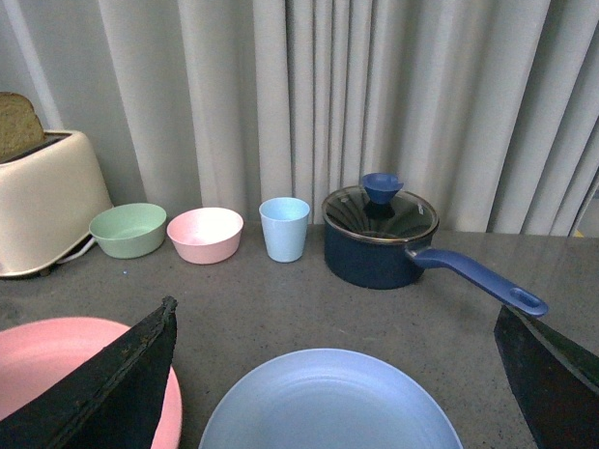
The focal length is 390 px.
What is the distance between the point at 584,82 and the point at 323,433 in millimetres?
573

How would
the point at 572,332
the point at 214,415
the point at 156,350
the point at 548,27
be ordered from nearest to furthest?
1. the point at 156,350
2. the point at 214,415
3. the point at 572,332
4. the point at 548,27

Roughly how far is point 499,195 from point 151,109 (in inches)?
23.71

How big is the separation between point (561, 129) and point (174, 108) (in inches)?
24.07

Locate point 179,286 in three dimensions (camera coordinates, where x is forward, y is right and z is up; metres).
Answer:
(0.543, -0.170, -0.088)

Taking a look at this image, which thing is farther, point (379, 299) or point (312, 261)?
point (312, 261)

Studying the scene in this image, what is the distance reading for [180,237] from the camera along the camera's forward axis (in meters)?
0.624

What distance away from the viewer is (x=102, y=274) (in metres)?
0.565

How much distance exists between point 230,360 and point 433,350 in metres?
0.235

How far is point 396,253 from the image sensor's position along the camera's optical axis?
50.3 centimetres

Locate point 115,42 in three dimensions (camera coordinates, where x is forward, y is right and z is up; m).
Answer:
(0.554, -0.265, 0.262)

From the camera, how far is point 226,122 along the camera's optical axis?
615mm

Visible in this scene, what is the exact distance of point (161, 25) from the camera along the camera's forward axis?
0.578 metres

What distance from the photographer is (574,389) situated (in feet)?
0.244

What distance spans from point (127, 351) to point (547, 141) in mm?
662

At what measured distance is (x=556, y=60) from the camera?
0.524m

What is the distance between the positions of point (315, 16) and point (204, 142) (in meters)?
0.250

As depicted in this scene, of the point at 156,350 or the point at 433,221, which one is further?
the point at 433,221

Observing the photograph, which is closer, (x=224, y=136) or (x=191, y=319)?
(x=191, y=319)

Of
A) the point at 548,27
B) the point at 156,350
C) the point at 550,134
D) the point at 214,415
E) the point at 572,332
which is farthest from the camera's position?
the point at 550,134

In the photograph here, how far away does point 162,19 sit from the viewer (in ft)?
1.884

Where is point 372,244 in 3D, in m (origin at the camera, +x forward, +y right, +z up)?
(0.499, 0.095, -0.026)

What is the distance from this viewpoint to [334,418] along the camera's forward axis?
0.362 m
